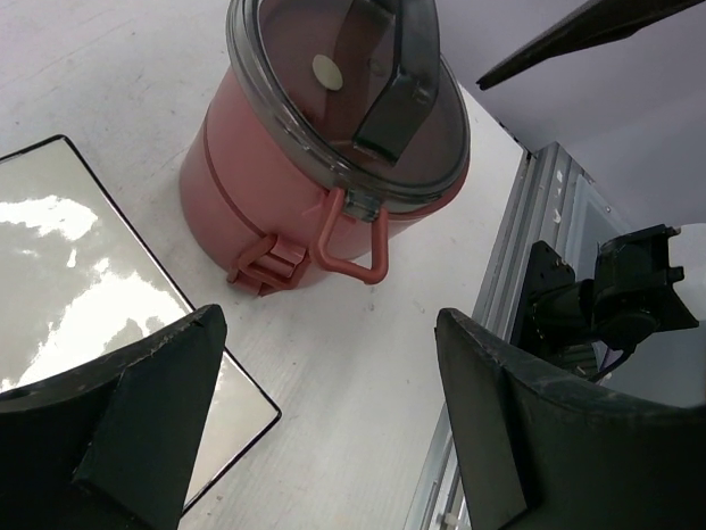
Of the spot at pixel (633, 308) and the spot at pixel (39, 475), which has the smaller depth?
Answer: spot at pixel (39, 475)
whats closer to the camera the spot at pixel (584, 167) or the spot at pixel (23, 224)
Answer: spot at pixel (23, 224)
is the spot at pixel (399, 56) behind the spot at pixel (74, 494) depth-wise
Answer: Yes
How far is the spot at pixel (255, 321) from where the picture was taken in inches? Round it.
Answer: 12
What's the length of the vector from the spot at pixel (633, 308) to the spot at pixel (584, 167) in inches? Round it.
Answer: 14
